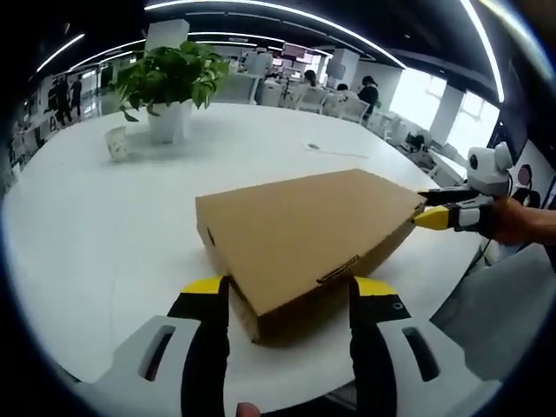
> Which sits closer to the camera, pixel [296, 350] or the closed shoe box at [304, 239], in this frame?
The closed shoe box at [304, 239]
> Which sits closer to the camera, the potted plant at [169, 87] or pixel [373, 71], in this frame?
The potted plant at [169, 87]
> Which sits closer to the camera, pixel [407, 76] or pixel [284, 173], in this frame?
Pixel [284, 173]
